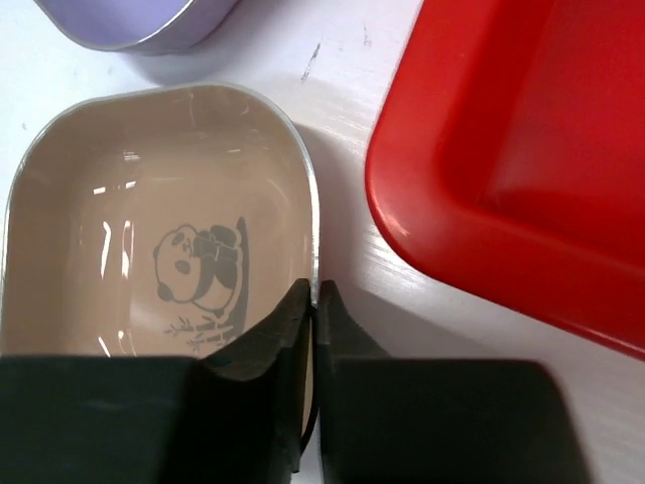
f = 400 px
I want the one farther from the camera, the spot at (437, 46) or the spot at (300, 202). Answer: spot at (300, 202)
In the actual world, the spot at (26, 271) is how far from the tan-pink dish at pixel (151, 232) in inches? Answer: 2.2
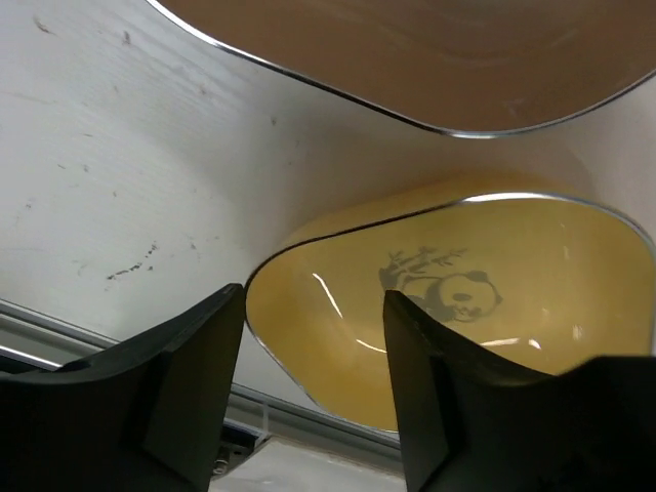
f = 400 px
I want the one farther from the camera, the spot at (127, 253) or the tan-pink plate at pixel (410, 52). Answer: spot at (127, 253)
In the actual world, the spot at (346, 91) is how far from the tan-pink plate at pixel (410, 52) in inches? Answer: 1.1
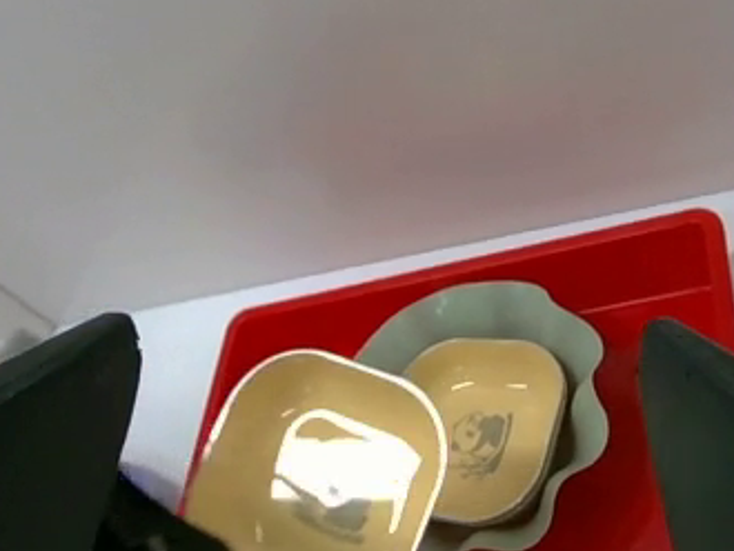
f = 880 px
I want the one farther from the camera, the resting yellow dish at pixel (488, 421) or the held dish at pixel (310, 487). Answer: resting yellow dish
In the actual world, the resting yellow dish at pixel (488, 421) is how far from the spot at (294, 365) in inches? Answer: 7.8
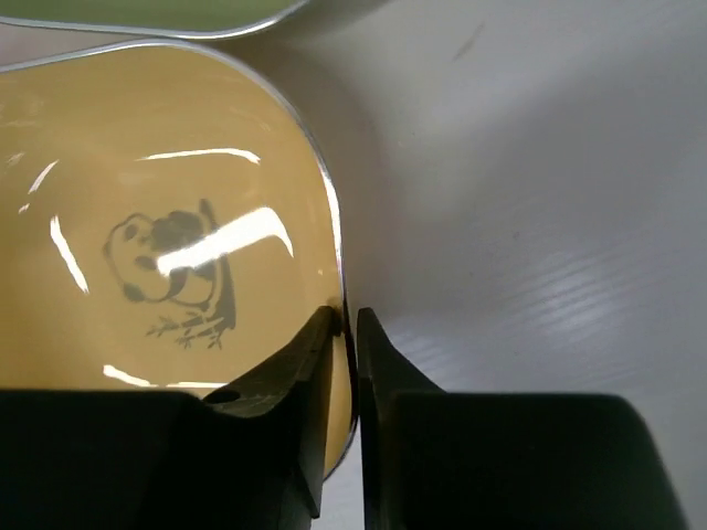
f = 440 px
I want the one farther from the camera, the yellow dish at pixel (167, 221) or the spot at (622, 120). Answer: yellow dish at pixel (167, 221)
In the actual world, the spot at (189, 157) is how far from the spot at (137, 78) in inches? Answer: 1.1
